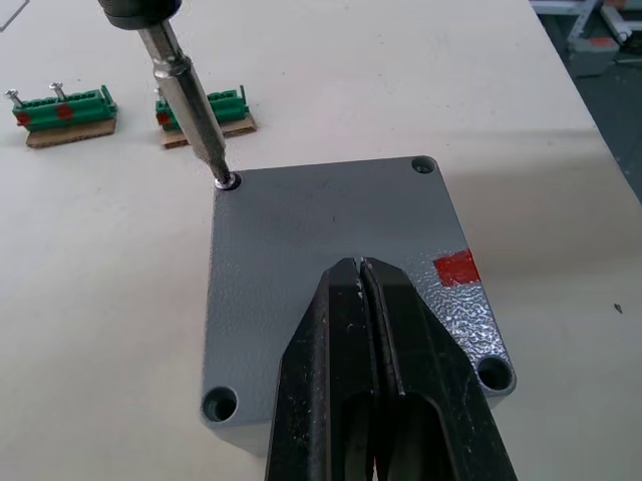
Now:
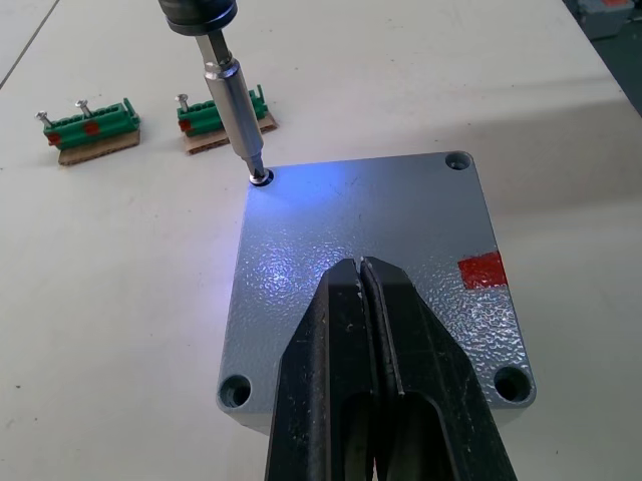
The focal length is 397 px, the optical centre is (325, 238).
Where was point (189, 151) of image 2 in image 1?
[164, 145]
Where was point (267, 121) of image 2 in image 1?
[247, 123]
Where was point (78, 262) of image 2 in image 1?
[35, 248]
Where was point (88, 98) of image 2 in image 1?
[65, 81]
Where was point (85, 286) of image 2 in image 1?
[39, 274]
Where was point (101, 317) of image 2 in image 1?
[52, 308]
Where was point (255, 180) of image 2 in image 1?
[220, 185]
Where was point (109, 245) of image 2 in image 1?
[70, 233]
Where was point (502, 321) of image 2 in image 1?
moved
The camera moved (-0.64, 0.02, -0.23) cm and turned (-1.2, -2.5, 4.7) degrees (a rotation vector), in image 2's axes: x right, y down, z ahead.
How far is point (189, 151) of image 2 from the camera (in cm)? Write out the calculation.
Same point in image 1: (164, 145)
Lens distortion: small
With the camera's turn undone = (164, 145) rotated by (1.2, 2.5, -4.7) degrees = (176, 151)
Parallax in x = 176 − 189 = -13 px
Pixels from centre = 176 − 325 = -149 px
Depth = (focal length × move right − pixels from centre × move ahead) ÷ parallax = (397 × (-0.64) − (-149) × (-0.23)) ÷ (-13) = (-254.08 − 34.27) ÷ (-13) = -288.35 ÷ (-13) = 22.2 cm
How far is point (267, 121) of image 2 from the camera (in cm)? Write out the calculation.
Same point in image 1: (247, 123)
Lens distortion: small
With the camera's turn undone = (247, 123) rotated by (1.2, 2.5, -4.7) degrees = (255, 121)
Parallax in x = 255 − 267 = -12 px
Pixels from centre = 255 − 325 = -70 px
Depth = (focal length × move right − pixels from centre × move ahead) ÷ parallax = (397 × (-0.64) − (-70) × (-0.23)) ÷ (-12) = (-254.08 − 16.1) ÷ (-12) = -270.18 ÷ (-12) = 22.5 cm
